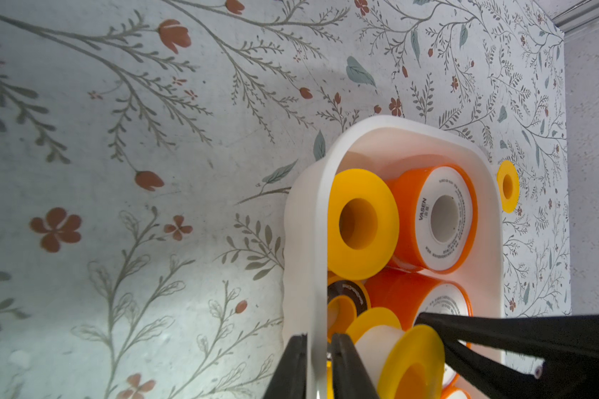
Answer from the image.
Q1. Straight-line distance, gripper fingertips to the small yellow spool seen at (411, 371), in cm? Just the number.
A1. 4.5

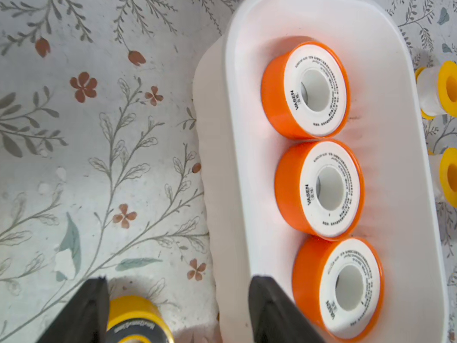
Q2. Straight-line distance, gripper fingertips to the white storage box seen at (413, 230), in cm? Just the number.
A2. 21.0

